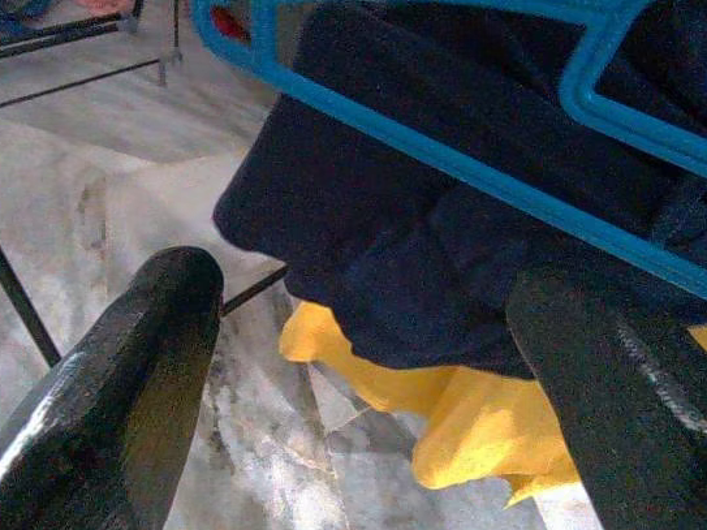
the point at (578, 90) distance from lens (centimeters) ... 15.1
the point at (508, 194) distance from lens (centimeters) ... 17.9
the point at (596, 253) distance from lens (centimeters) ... 20.6
